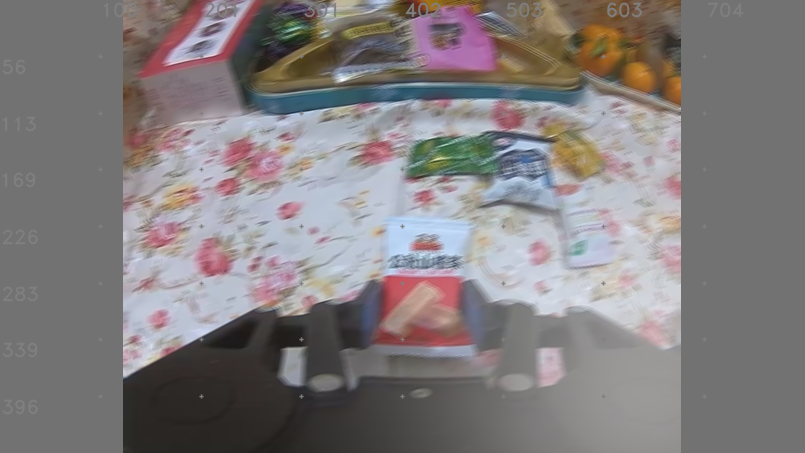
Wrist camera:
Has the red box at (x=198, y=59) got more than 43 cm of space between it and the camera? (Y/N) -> N
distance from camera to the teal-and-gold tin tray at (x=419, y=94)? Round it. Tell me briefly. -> 23 cm.
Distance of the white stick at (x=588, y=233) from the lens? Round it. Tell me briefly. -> The depth is 17 cm.
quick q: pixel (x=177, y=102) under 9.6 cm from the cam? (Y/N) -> N
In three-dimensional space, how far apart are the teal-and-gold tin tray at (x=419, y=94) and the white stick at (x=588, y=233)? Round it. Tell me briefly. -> About 15 cm apart.
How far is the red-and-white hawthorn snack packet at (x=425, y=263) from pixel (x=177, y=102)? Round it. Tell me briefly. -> Roughly 25 cm.
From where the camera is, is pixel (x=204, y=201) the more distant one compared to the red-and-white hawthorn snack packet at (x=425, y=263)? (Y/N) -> Y
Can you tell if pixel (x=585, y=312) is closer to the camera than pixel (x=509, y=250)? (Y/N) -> Y
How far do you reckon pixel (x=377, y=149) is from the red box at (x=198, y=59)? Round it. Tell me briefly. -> The distance is about 17 cm.
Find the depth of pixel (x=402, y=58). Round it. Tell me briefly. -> That's 22 cm.
